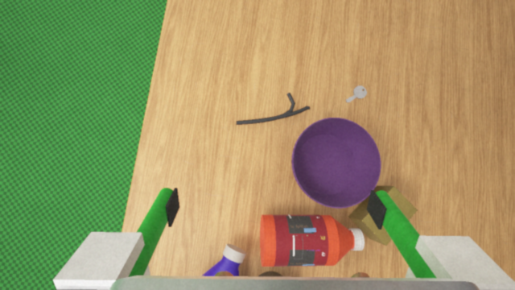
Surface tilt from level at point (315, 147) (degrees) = 0 deg
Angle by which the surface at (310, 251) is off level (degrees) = 15 deg
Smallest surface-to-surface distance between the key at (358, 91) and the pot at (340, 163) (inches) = 2.3 in
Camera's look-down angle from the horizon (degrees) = 81 deg
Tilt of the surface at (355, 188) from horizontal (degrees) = 66 deg
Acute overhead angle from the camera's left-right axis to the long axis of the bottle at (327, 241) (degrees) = 1 deg
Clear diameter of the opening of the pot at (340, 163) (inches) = 5.0 in
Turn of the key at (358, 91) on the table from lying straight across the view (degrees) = 35 deg
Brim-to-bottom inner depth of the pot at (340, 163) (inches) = 1.9 in
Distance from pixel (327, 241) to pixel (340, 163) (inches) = 5.2 in
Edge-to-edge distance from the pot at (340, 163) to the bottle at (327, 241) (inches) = 0.5 in
